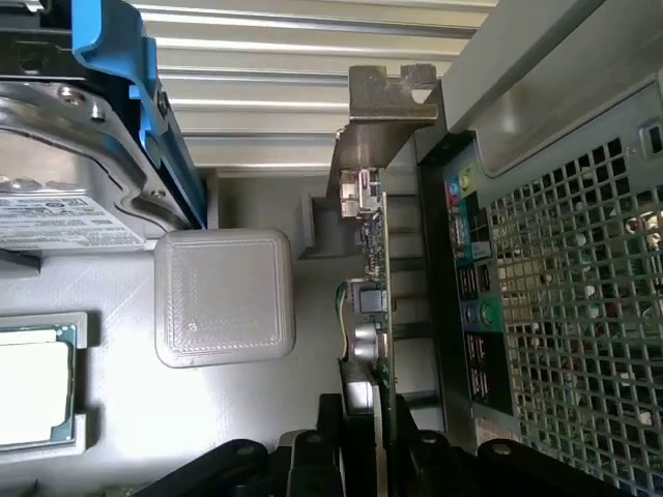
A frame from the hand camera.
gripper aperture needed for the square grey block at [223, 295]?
Approximately 2.9 centimetres.

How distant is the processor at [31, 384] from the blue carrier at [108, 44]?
Approximately 17.7 centimetres.

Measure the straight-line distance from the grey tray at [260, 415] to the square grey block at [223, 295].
Approximately 14.9 centimetres.

